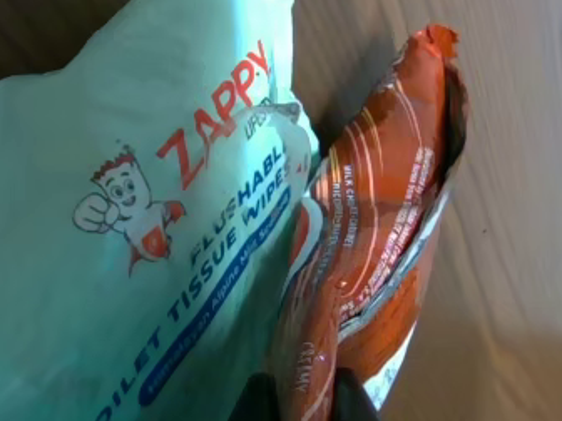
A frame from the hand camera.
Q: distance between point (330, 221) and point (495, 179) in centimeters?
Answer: 20.0 cm
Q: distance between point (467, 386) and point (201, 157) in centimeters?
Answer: 21.6 cm
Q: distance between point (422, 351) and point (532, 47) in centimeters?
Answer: 22.3 cm
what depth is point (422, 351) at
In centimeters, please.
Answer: 21.4 cm
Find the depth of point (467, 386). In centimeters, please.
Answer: 25.8 cm
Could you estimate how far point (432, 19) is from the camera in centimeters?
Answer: 21.4 cm
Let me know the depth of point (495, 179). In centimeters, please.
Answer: 28.4 cm
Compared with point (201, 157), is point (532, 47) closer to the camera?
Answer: No
